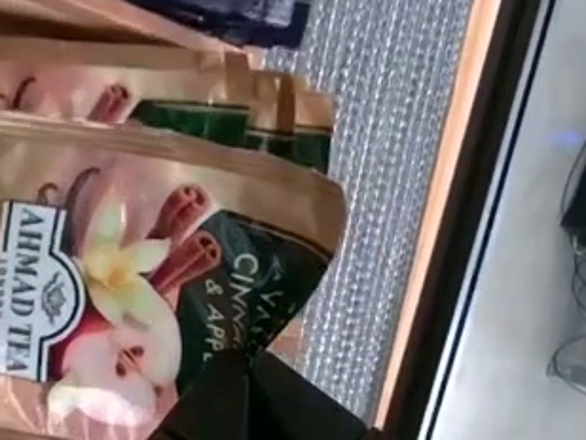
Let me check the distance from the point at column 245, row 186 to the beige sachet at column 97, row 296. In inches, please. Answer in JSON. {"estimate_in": 1.4}
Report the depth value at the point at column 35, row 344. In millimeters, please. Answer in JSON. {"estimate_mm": 115}
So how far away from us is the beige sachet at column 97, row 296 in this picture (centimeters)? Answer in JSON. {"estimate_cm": 11.6}
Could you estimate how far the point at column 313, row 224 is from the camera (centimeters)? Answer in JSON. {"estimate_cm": 11.8}
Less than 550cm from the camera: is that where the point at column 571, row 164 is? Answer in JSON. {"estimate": true}
